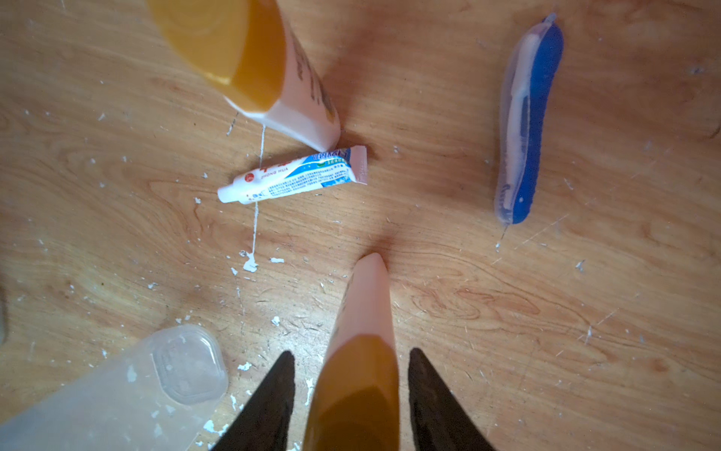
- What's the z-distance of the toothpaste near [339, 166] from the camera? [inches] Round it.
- The depth is 6 inches.
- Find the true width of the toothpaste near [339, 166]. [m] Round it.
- Close to 0.02 metres.
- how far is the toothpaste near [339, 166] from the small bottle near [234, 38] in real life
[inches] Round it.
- Around 4 inches, point to point.
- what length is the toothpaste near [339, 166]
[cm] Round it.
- About 10 centimetres, I think.
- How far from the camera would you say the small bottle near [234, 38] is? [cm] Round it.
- Roughly 6 centimetres from the viewpoint.
